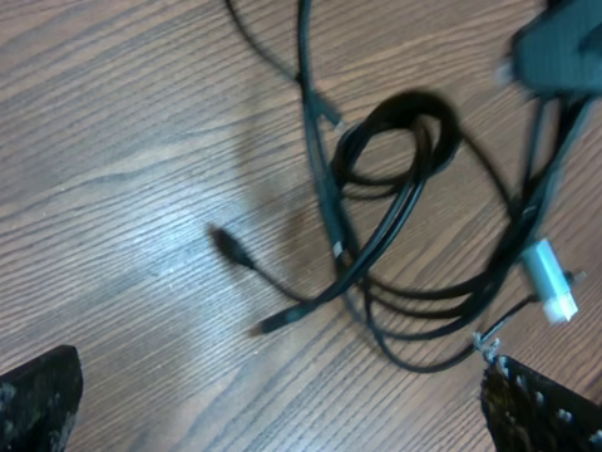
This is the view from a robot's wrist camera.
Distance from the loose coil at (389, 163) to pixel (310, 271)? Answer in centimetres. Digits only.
11.8

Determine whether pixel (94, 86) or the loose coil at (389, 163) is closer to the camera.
pixel (94, 86)

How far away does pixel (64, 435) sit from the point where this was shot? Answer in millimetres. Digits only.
87

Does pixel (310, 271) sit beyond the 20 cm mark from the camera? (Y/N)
Y

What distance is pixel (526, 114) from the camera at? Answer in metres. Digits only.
0.410

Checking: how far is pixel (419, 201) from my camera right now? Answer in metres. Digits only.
0.348

